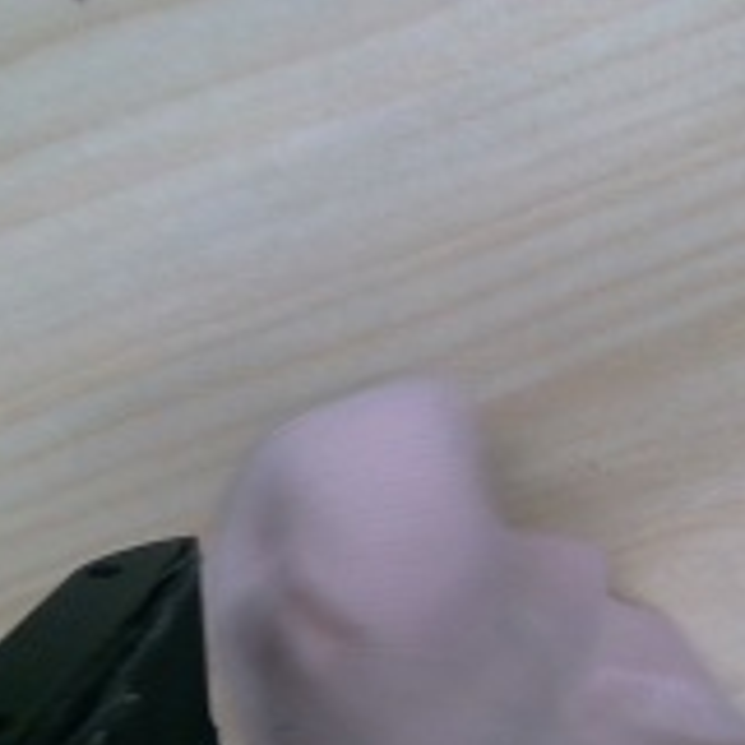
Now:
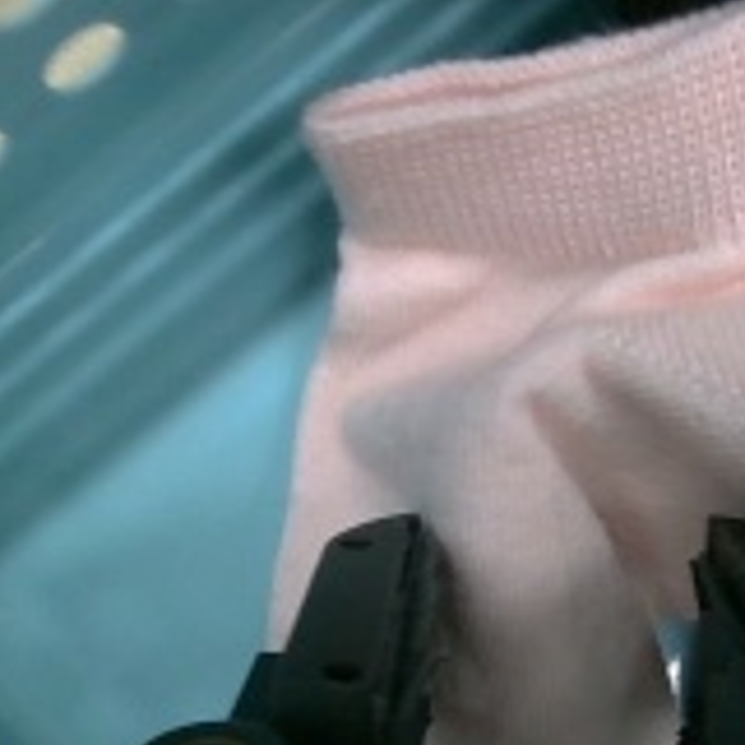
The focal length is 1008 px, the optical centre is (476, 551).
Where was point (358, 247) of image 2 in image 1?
out of view
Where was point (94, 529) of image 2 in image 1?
out of view
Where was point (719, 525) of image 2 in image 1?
on the gripper
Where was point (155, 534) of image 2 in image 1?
out of view
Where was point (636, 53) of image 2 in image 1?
out of view
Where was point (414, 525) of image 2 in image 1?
on the gripper
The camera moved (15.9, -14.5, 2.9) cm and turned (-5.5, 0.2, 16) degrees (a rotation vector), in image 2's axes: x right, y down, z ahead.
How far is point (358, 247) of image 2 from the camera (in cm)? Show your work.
Same point in image 1: out of view, so can't triangulate
Estimated depth: about 10.6 cm
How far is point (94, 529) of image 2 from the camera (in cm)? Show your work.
Same point in image 1: out of view, so can't triangulate
Estimated depth: about 12.1 cm
